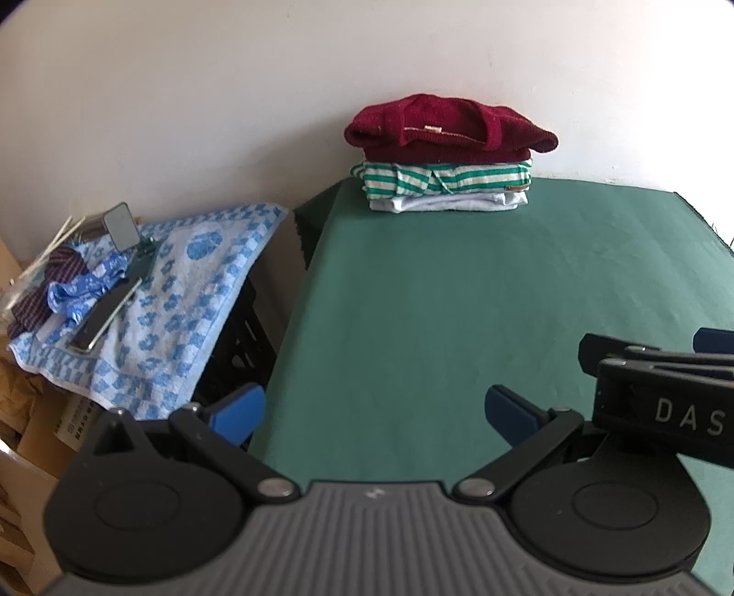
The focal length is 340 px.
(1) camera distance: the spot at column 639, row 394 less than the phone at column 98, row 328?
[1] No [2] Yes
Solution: 2
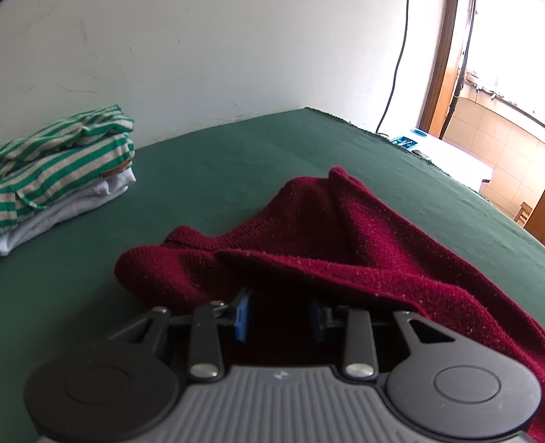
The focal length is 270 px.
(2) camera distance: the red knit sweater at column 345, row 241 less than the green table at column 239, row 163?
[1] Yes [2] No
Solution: 1
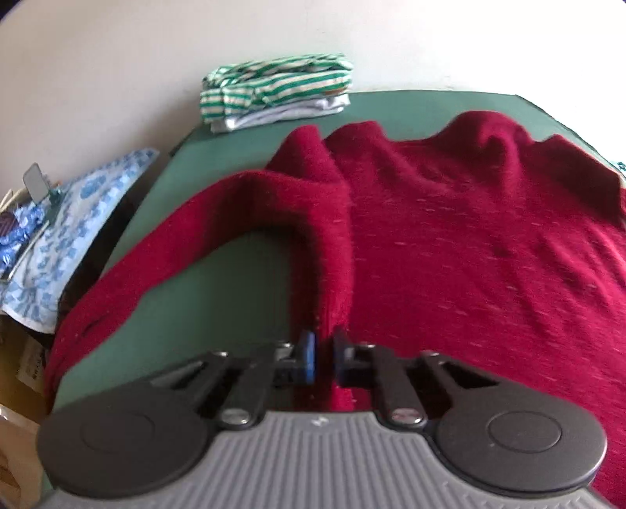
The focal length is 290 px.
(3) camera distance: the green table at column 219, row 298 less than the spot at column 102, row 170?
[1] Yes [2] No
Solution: 1
